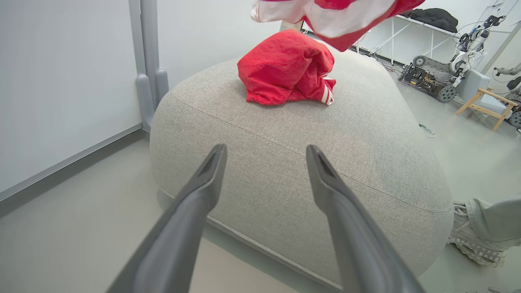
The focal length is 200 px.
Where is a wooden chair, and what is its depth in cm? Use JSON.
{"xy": [484, 101], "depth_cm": 198.2}
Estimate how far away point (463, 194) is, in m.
1.017
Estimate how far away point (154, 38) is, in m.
0.542
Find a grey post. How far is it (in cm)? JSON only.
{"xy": [146, 81], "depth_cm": 56.6}
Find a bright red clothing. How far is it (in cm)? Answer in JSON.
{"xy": [285, 69], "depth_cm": 30.5}
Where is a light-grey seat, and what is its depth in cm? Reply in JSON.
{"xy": [285, 142], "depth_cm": 30.1}
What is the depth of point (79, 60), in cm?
40.1
